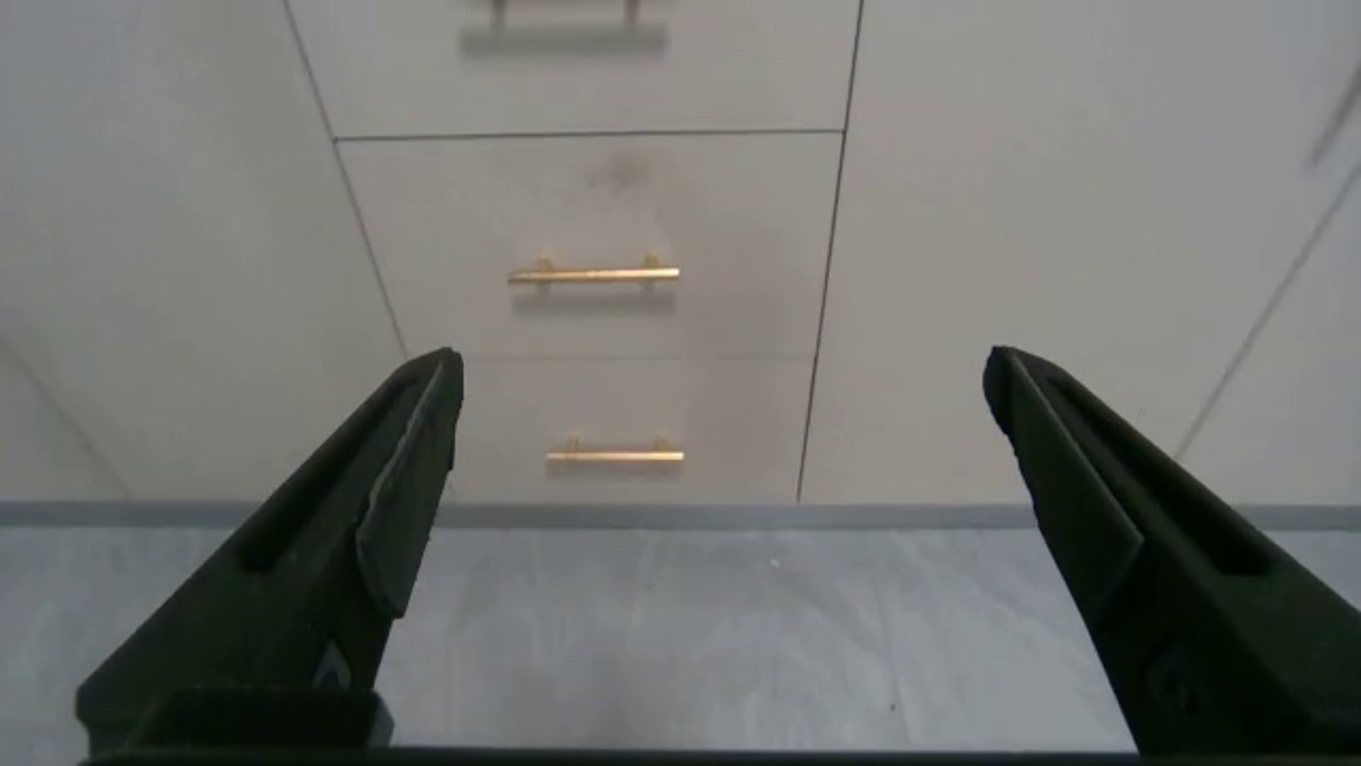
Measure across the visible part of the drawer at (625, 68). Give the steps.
Actual size ≈ 41.4 cm
Edges: (313, 68), (849, 68)
Size in the image = 849 - 313 = 536 px
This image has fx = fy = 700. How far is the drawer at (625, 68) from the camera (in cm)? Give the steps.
Distance from the camera = focal length × actual size / size in the image = 700 × 41.4 / 536 = 54.1 cm
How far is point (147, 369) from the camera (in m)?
0.754
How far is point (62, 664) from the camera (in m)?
0.823
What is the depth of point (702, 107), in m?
0.563
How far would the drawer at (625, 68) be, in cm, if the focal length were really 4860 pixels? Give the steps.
Distance from the camera = focal length × actual size / size in the image = 4860 × 41.4 / 536 = 375.4 cm
